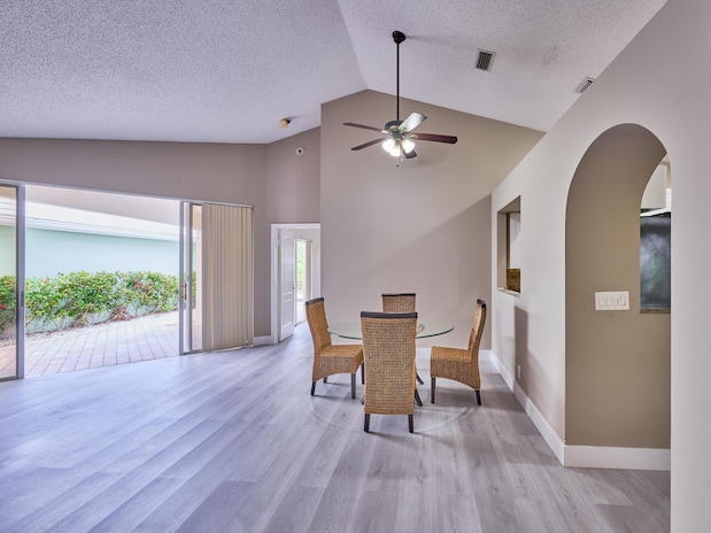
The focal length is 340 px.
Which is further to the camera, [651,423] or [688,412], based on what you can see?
[651,423]

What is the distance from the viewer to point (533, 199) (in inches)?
113

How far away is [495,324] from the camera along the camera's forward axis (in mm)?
4473

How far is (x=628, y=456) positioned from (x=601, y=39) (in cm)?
310

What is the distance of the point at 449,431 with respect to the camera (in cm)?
271

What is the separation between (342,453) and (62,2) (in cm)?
370

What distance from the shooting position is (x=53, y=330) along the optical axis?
6861 millimetres

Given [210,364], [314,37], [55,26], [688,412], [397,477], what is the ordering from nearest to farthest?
[688,412] < [397,477] < [55,26] < [314,37] < [210,364]

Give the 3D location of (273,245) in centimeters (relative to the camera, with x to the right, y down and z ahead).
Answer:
(-135, -35, 572)

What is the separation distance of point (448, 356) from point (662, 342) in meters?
1.60

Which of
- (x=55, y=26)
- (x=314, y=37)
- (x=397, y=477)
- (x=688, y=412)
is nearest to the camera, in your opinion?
(x=688, y=412)

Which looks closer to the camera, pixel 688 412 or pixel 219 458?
pixel 688 412

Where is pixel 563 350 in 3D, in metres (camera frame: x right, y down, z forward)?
(1.35, 0.55, 2.22)

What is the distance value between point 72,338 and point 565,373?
7.64 metres

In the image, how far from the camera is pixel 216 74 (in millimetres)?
3630

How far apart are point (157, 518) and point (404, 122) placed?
3231 mm

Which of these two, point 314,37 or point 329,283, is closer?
point 314,37

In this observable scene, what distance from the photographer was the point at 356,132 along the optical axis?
4996 millimetres

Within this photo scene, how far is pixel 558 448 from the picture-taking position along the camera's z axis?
2287 millimetres

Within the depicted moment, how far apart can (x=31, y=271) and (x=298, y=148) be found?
6.24 metres

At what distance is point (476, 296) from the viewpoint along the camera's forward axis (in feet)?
15.6

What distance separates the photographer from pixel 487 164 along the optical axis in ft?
15.6

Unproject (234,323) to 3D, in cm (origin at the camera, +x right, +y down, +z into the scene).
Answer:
(-191, 90, 548)
